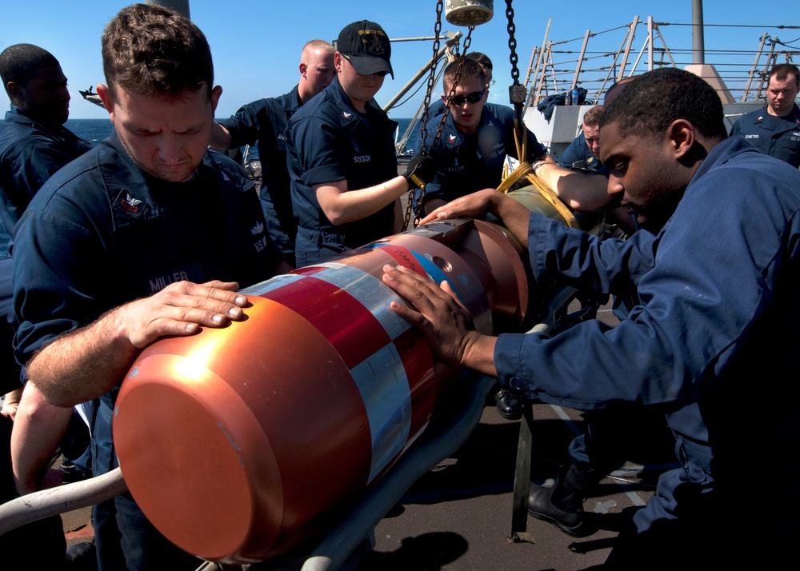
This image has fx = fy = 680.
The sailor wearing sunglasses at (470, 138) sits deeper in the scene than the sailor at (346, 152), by 0.5 metres.
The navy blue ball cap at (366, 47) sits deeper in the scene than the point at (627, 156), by 0.6 metres.
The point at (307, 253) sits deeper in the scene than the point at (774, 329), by 1.0 metres.
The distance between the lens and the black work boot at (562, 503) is 2.0 metres.
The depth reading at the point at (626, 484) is 2.2 metres.
